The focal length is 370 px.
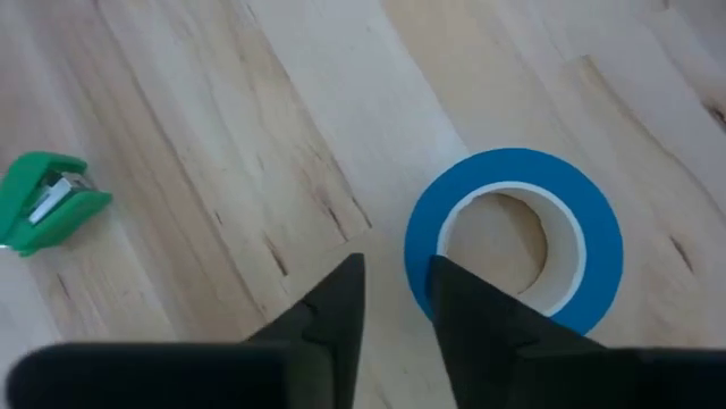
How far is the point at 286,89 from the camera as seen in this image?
13.1cm

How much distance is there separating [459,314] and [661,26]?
118 millimetres

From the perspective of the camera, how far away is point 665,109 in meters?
0.12

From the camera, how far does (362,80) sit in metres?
0.13

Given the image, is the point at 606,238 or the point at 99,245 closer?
the point at 606,238

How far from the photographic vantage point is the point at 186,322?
0.13 m

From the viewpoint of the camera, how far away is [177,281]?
0.13 m

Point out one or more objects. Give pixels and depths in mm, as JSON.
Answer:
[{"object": "table", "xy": [204, 135], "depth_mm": 134}]

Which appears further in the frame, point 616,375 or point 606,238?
point 606,238

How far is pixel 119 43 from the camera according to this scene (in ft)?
0.45

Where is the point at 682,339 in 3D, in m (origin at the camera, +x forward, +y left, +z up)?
(0.117, -0.102, -0.042)

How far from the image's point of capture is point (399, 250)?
127mm

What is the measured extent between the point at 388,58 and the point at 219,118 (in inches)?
2.52

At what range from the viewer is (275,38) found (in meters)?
0.13

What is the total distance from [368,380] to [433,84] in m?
0.10

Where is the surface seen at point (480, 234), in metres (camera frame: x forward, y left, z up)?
(0.125, -0.040, -0.010)
